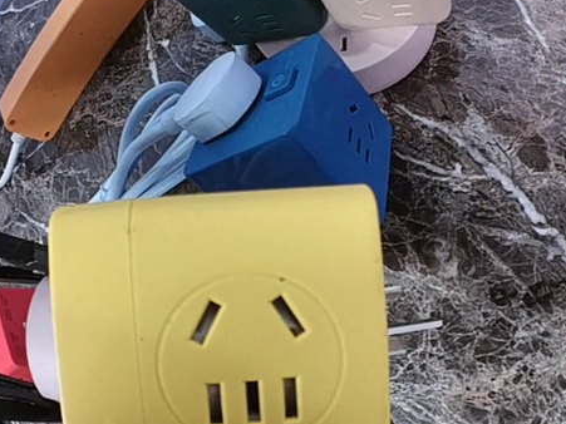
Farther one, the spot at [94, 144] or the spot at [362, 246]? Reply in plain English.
The farther one is the spot at [94, 144].
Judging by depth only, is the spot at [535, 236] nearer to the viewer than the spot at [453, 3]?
Yes.
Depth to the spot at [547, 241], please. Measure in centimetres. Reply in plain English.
The depth is 17.3 cm.
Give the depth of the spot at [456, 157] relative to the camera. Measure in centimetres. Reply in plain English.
Its depth is about 19.6 cm.
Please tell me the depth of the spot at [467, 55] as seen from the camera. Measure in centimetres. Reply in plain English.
About 19.9 cm from the camera.
